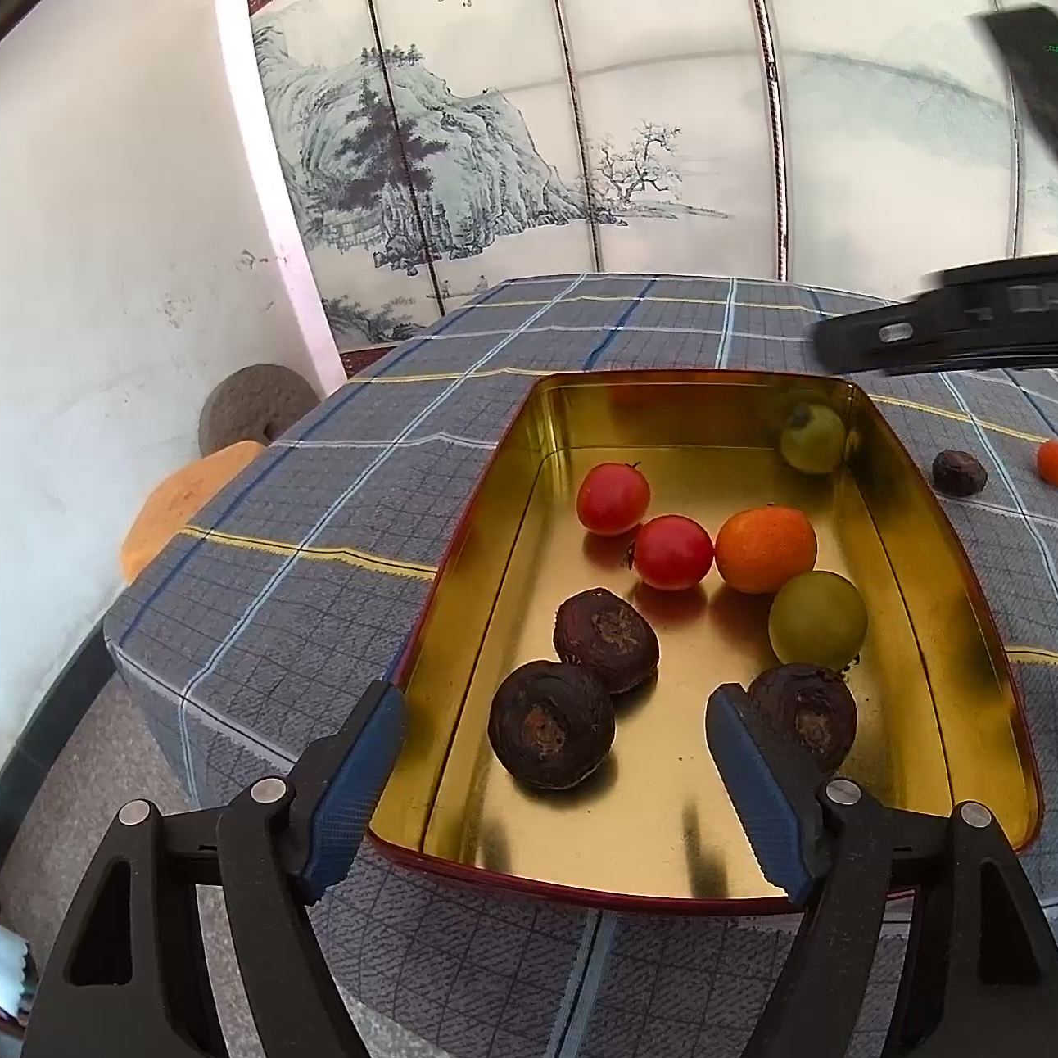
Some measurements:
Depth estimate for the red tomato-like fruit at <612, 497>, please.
0.215 meters
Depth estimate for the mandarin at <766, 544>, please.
0.170 meters
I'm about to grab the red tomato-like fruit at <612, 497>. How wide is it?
0.030 meters
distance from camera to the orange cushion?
0.696 meters
